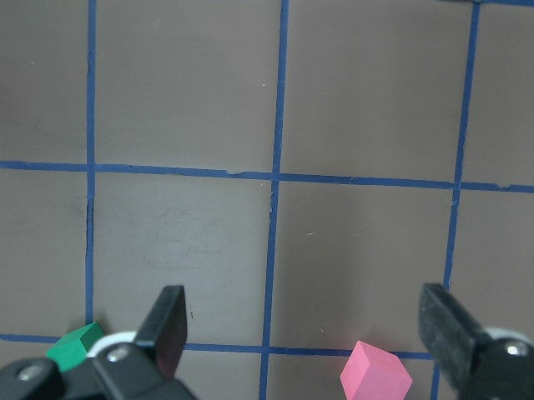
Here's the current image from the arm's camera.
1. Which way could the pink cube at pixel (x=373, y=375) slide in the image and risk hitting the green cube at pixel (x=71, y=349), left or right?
left
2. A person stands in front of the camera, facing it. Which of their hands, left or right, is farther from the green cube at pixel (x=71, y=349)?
left
